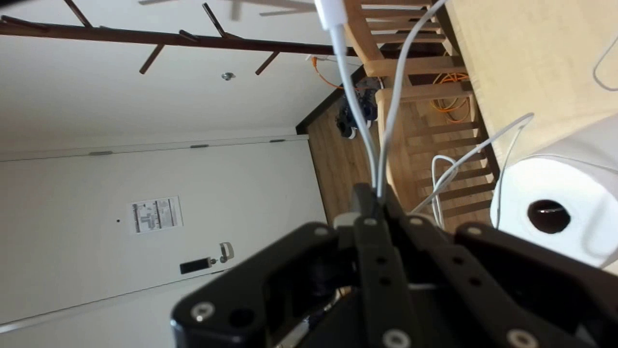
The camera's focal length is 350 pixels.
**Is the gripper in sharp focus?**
No, it's slightly blurry.

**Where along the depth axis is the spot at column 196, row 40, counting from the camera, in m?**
1.53 m

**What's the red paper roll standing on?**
The paper roll is white; it's on a table.

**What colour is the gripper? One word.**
Black

